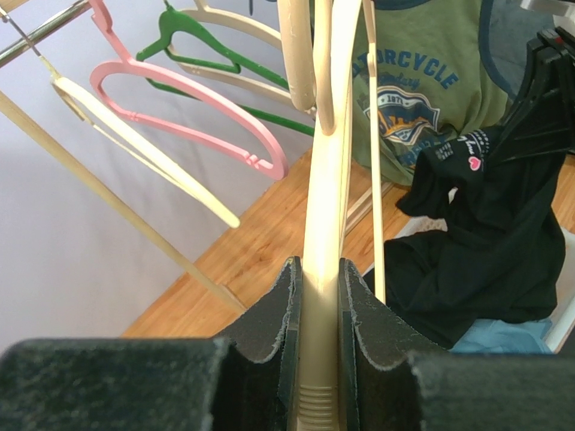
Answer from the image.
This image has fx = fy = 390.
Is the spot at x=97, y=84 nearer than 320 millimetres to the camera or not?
Nope
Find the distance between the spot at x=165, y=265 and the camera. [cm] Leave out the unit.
89.9
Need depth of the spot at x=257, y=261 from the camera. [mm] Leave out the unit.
863
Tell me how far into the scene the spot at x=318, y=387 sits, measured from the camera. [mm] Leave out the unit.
112
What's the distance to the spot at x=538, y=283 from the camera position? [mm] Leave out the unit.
456
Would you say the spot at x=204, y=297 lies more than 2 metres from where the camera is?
Nope
